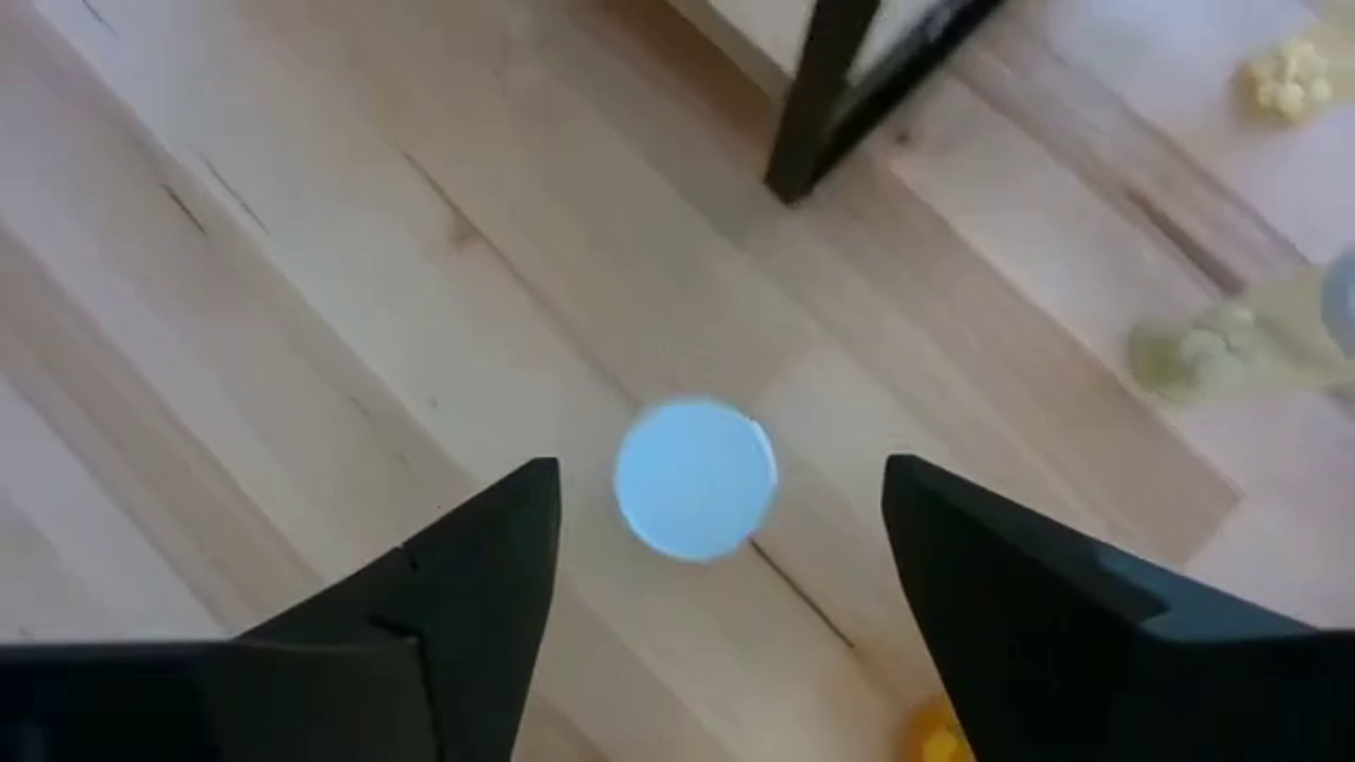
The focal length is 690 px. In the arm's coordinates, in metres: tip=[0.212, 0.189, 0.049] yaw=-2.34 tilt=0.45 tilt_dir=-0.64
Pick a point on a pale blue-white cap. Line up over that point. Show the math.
Pale blue-white cap: at (695, 481)
Going straight down, the gripper lands at: (737, 489)
Error right in the picture ≈ -0.007 m
Error up in the picture ≈ 0.002 m
Picture right, in the arm's axes = (cos(yaw), sin(yaw)) = (cos(-2.34), sin(-2.34)) = (-0.696, -0.718)
Picture up, in the arm's axes = (-sin(yaw), cos(yaw)) = (0.718, -0.696)
Move = error right × picture right + error up × picture up = -0.007 × (-0.696, -0.718) + 0.002 × (0.718, -0.696) = (0.006, 0.004) m
Goal = tip + move = (0.212, 0.189) + (0.006, 0.004) = (0.218, 0.193) m
Length of the move = √(0.006² + 0.004²) = 0.007 m
Lined up to begin with (within 0.02 m)? 0.007 < 0.02, so yes
